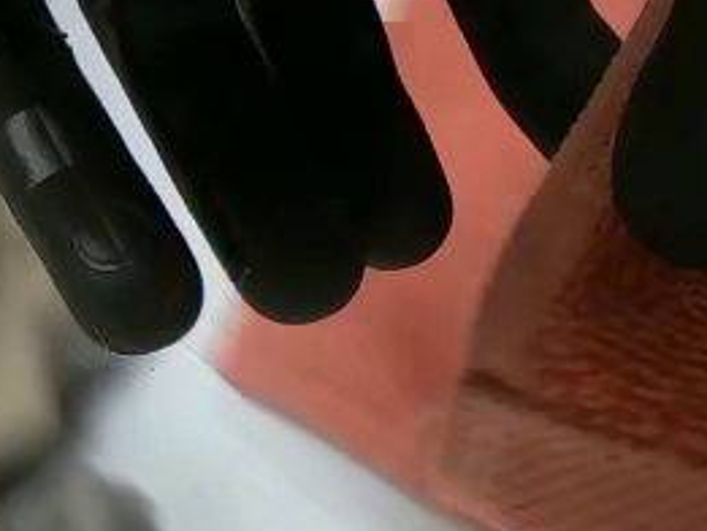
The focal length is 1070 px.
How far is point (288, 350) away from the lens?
1.047 feet

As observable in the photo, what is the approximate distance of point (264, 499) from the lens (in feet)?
0.980

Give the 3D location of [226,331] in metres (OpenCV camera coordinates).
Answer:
(-0.040, 0.021, 0.339)

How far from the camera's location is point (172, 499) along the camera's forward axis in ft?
1.061

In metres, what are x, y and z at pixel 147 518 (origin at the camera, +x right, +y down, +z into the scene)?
(-0.062, 0.077, 0.324)

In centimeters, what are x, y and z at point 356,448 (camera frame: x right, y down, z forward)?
(0.1, 4.9, 28.5)

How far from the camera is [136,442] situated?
34.5cm

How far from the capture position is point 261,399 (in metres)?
0.317

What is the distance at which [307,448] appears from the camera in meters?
0.297

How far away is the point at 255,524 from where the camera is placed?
296mm

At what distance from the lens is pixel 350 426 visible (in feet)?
0.951

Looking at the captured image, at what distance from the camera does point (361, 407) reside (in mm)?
290
